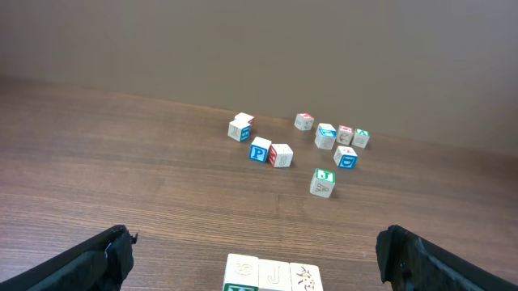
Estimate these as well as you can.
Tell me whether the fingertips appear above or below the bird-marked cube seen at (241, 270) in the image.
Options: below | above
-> above
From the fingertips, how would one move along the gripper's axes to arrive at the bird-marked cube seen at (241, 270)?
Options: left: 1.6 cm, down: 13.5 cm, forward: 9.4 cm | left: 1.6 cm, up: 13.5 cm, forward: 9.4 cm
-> left: 1.6 cm, down: 13.5 cm, forward: 9.4 cm
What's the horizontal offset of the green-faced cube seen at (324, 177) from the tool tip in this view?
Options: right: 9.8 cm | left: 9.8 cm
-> right: 9.8 cm
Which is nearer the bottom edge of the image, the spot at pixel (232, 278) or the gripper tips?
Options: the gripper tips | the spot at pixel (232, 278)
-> the spot at pixel (232, 278)
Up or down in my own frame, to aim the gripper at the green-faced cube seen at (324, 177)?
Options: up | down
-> down
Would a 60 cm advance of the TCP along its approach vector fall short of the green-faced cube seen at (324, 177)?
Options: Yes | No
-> No
